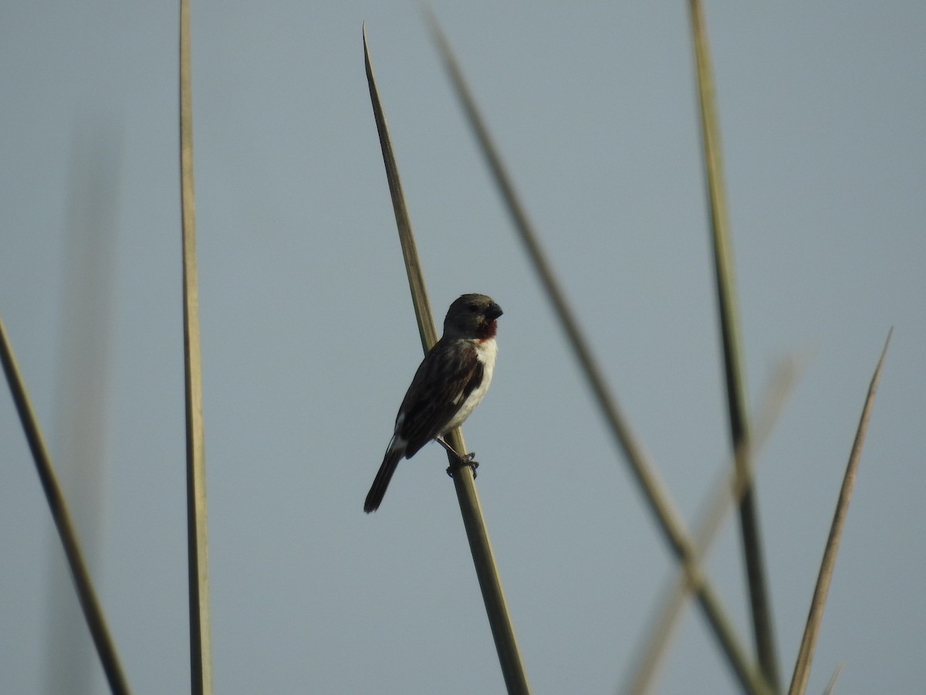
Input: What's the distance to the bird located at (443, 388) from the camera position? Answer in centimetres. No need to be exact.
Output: The camera is 62 centimeters from the bird located at (443, 388).
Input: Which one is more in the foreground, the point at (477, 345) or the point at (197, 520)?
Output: Pretty sure it's the point at (197, 520).
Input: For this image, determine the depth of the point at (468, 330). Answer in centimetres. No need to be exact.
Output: The point at (468, 330) sits about 66 centimeters away.
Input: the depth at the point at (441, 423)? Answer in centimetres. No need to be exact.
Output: 61 centimeters, roughly.
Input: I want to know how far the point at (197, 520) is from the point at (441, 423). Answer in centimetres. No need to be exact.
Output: Around 28 centimeters.
